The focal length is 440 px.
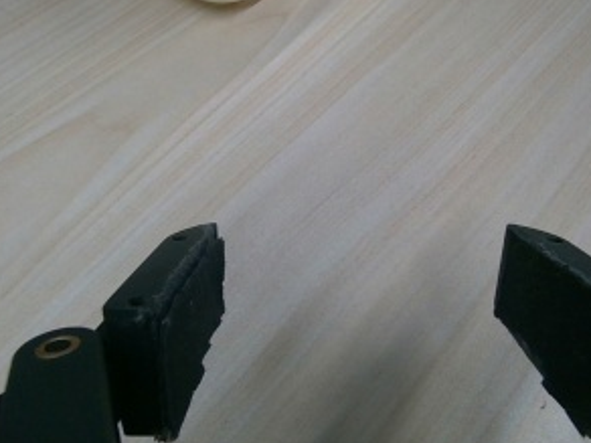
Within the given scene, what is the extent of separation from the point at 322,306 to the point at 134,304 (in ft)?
0.24

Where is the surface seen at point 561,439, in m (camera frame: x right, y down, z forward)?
(0.071, 0.059, 0.112)

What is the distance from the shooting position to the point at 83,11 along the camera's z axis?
0.20m

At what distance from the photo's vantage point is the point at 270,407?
0.397 ft

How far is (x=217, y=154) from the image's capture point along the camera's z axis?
6.27 inches

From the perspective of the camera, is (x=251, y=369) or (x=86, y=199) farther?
(x=86, y=199)

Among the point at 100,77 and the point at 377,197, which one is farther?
the point at 100,77

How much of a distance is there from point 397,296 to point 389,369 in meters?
0.02

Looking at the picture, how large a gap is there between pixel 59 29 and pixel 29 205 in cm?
8.6

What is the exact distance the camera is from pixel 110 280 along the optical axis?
14.1 centimetres

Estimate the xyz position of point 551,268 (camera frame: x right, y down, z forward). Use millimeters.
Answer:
(48, 9, 79)

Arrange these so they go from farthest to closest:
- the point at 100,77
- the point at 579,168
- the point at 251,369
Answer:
the point at 100,77, the point at 579,168, the point at 251,369

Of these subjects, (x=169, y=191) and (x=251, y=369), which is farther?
(x=169, y=191)

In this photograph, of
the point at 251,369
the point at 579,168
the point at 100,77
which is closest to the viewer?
the point at 251,369

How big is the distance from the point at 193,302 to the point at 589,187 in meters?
0.14

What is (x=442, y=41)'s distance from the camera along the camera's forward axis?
177 mm

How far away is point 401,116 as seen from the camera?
0.530 feet

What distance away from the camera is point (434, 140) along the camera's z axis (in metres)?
0.16

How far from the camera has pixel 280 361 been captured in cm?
12.7

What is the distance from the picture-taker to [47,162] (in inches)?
6.42

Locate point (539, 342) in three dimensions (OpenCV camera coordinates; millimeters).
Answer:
(48, 24, 82)

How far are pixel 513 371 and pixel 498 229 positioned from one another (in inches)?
1.75

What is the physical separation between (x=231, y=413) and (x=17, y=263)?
0.09 meters
